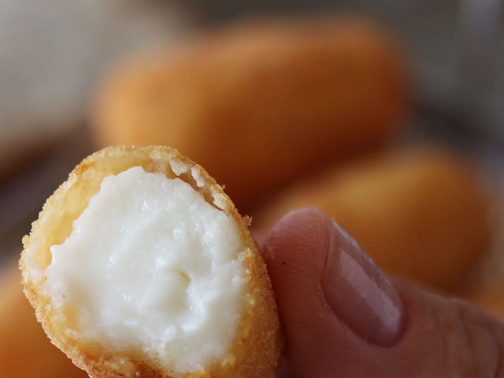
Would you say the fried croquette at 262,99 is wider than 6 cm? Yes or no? No
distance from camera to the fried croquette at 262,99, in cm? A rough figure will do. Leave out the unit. 26
